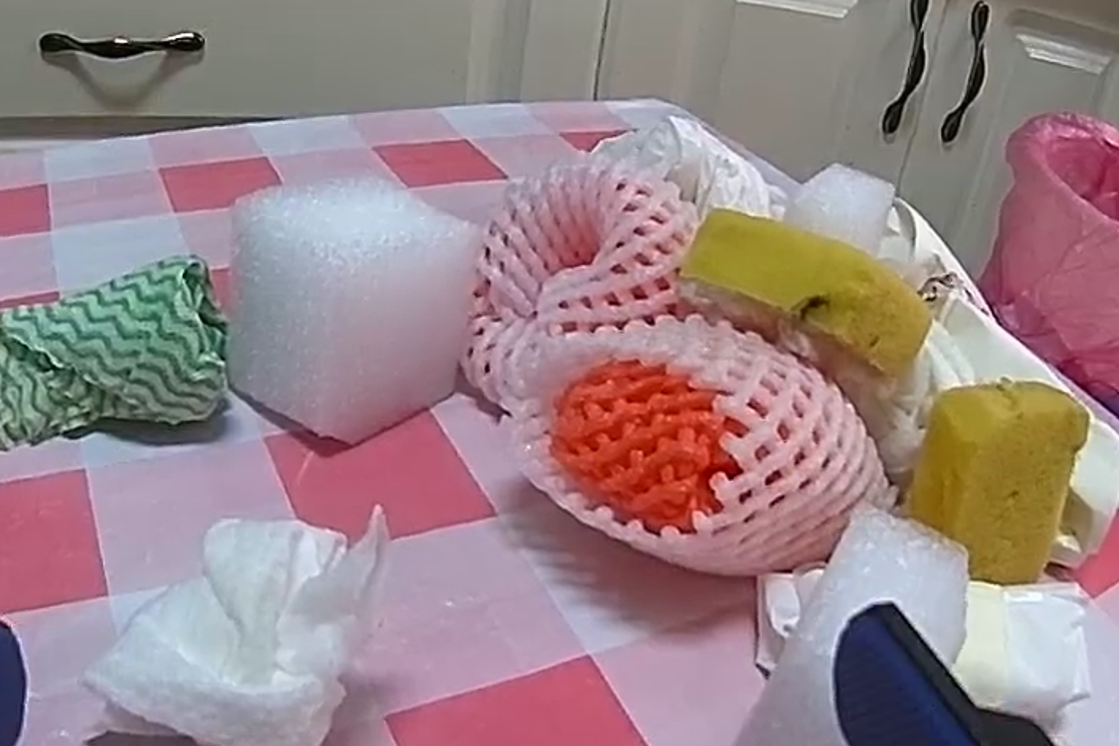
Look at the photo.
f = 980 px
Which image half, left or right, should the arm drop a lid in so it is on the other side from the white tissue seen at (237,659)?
right

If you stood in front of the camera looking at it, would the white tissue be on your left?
no

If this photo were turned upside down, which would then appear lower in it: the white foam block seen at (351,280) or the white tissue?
the white foam block

